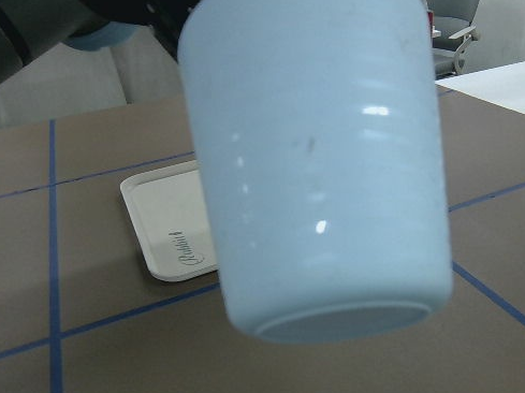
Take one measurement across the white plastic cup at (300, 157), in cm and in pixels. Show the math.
True span: about 7.0 cm
Edges: (201, 168), (439, 143)
Apparent span = sqrt((439 - 201)^2 + (168 - 143)^2) = 239 px
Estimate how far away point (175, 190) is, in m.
0.741
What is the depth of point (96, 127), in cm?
104.3
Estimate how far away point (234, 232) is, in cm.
13.5
